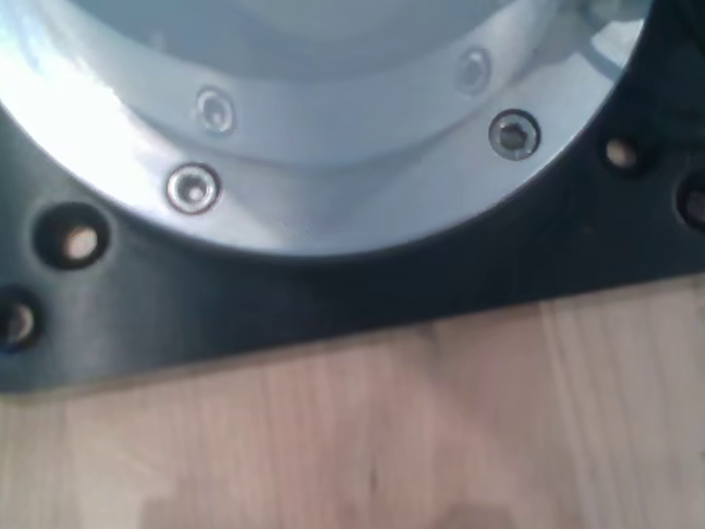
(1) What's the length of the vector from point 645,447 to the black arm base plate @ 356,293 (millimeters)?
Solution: Close to 59 millimeters.
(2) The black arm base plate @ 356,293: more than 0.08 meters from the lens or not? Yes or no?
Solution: yes
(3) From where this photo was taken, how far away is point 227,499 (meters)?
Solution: 0.179 meters or so.
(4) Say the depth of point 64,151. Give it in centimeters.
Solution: Its depth is about 17.3 centimeters.
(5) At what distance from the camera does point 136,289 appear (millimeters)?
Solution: Approximately 181 millimeters.
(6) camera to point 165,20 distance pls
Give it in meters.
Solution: Depth: 0.135 meters.
